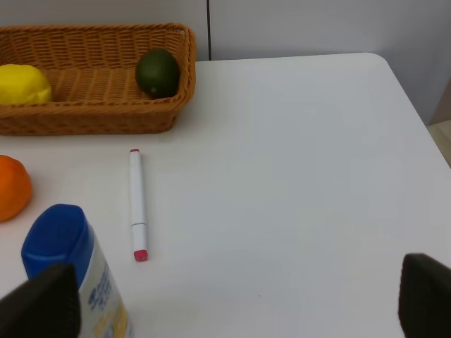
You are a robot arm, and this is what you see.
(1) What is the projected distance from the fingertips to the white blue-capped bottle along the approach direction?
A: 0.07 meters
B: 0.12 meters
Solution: B
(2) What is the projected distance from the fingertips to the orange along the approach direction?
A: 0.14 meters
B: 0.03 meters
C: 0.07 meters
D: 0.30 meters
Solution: D
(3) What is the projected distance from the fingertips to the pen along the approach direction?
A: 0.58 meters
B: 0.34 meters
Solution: B
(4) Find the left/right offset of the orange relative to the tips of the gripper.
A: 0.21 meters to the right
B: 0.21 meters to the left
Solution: B
